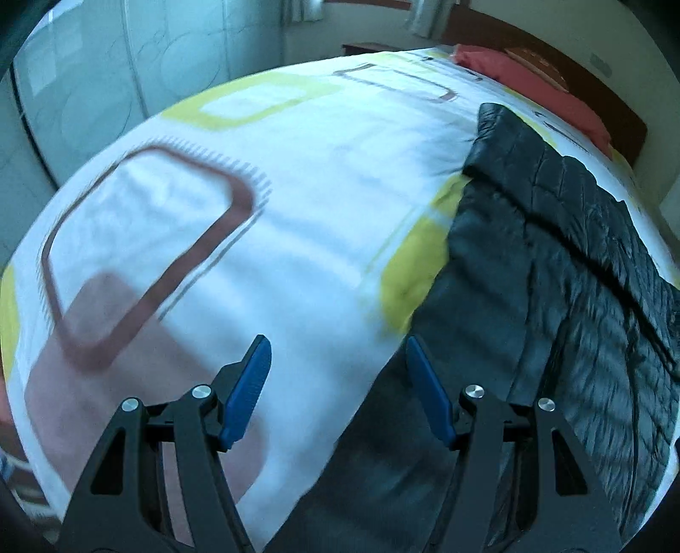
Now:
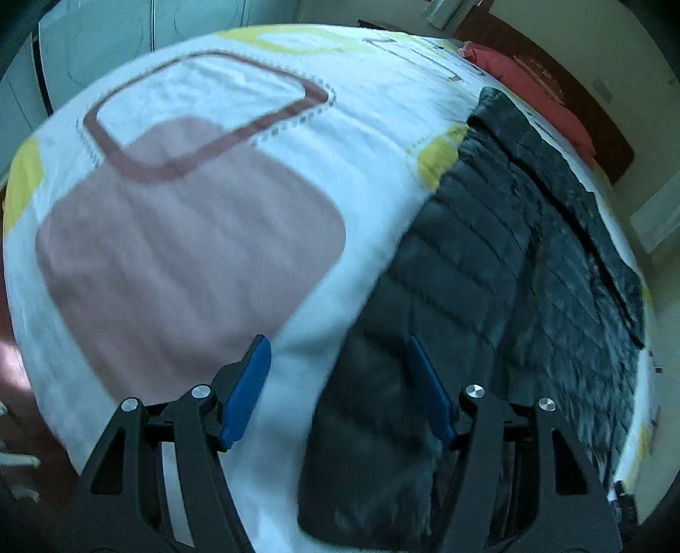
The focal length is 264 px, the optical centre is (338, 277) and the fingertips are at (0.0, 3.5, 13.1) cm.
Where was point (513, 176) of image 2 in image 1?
[530, 253]
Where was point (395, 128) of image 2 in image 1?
[348, 228]
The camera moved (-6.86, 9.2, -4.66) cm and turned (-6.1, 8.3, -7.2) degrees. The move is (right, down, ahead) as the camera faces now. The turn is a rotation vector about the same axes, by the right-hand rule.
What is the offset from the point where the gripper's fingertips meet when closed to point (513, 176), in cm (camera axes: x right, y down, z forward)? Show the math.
Same point in image 1: (530, 253)
Lens distortion: too large to triangulate
Depth ≈ 22.4 cm
Right of the camera ≈ 18.9 cm
Down from the camera ≈ -11.0 cm
From the fingertips = (right, down, depth) - fingertips = (18.9, -11.0, 22.4) - (0.0, 3.5, 13.1) = (18.9, -14.5, 9.3) cm
Between the fingers? no
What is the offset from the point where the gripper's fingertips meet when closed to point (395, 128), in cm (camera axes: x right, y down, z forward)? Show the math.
Same point in image 1: (348, 228)
Lens distortion: too large to triangulate
Depth ≈ 22.2 cm
Right of the camera ≈ 5.4 cm
Down from the camera ≈ -14.5 cm
From the fingertips = (right, down, depth) - fingertips = (5.4, -14.5, 22.2) - (0.0, 3.5, 13.1) = (5.4, -18.0, 9.1) cm
Between the fingers? no
